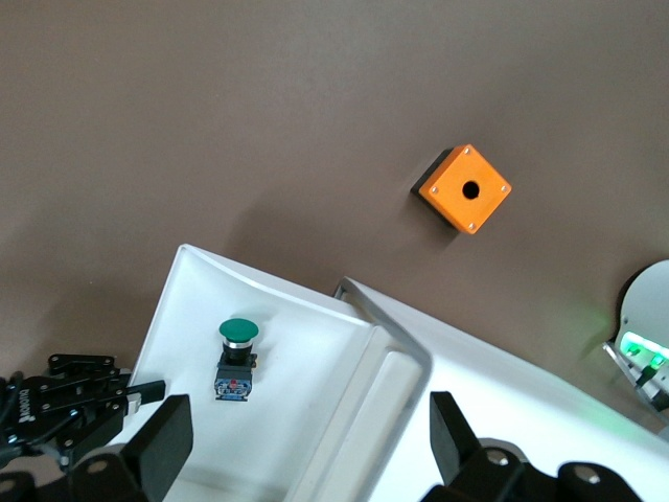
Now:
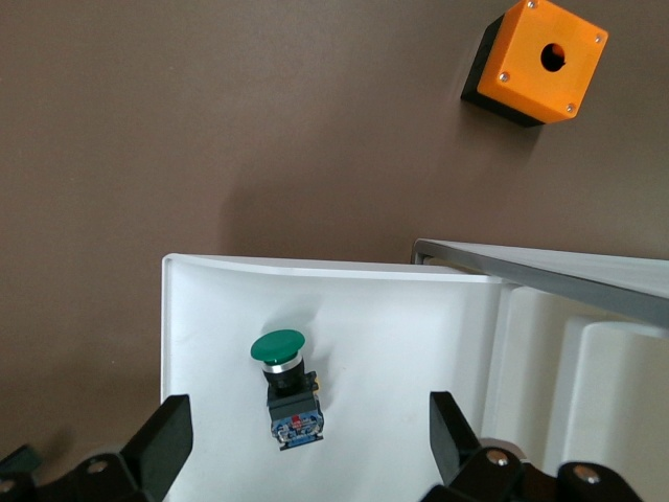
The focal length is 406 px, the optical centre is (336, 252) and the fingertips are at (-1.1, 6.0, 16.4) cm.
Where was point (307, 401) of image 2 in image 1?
[245, 373]
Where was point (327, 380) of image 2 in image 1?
[263, 365]
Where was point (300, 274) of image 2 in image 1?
[269, 291]
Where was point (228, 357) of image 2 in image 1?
[202, 326]
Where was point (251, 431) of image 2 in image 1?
[199, 380]
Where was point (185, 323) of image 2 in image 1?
[180, 294]
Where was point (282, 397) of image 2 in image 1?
[230, 365]
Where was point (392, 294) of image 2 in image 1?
[317, 320]
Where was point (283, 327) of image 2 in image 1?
[247, 319]
